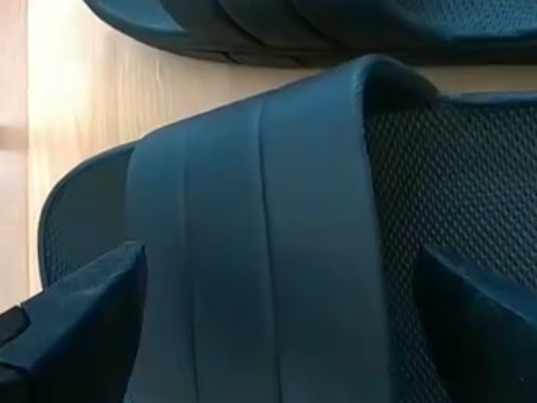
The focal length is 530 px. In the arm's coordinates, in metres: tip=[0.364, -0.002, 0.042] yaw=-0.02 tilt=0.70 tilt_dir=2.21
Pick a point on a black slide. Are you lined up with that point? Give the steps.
Black slide: at (293, 197)
Spot straight below the gripper: (279, 271)
Error right in the picture ≈ 0.007 m
Error up in the picture ≈ 0.014 m
Picture right, in the arm's axes = (cos(yaw), sin(yaw)) = (cos(-0.02), sin(-0.02)) = (1.000, -0.020)
Picture up, in the arm's axes = (-sin(yaw), cos(yaw)) = (0.020, 1.000)
Move = error right × picture right + error up × picture up = 0.007 × (1.000, -0.020) + 0.014 × (0.020, 1.000) = (0.007, 0.014) m
New position = tip + move = (0.364, -0.002) + (0.007, 0.014) = (0.371, 0.012) m
Length of the move = √(0.007² + 0.014²) = 0.016 m
Lined up (within 0.02 m)? 0.016 < 0.02, so yes
